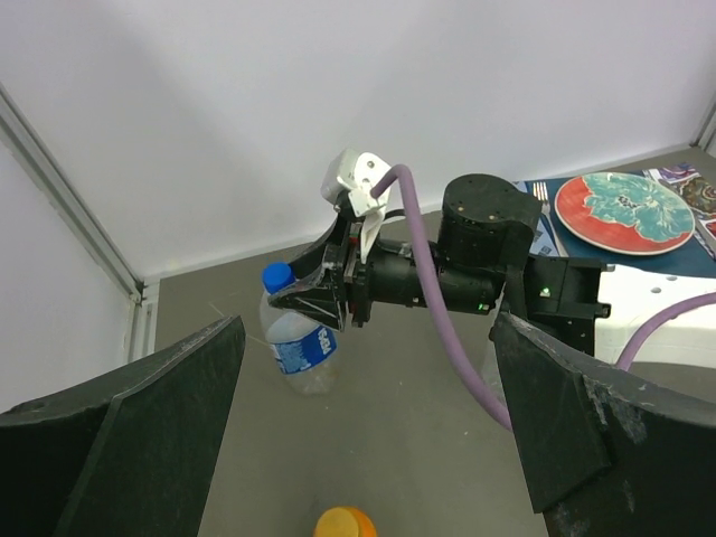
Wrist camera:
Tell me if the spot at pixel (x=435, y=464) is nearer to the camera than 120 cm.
yes

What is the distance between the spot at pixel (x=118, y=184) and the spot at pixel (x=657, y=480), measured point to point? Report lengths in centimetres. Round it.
about 77 cm

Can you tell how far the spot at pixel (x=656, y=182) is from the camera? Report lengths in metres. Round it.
about 0.79 m

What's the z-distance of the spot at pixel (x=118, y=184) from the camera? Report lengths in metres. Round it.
about 0.68 m

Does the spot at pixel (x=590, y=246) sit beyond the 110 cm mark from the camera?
no

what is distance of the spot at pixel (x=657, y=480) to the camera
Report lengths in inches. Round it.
about 3 in

